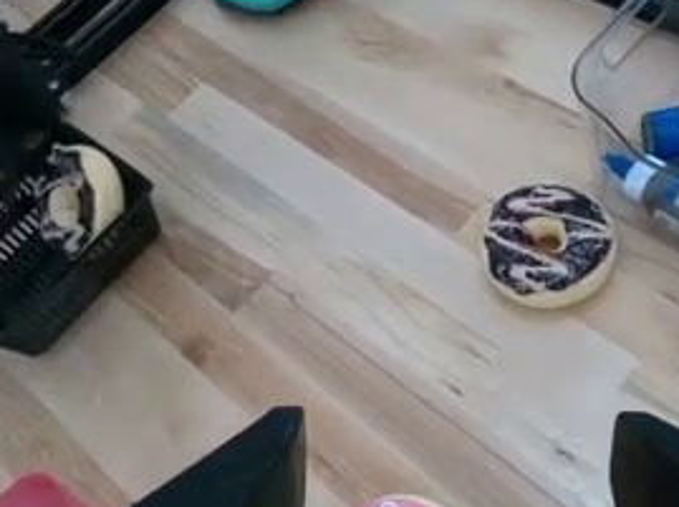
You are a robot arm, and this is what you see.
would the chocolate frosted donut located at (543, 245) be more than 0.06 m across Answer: Yes
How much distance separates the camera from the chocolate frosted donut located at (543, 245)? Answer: 0.510 m
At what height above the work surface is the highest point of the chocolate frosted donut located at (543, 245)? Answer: 0.030 m
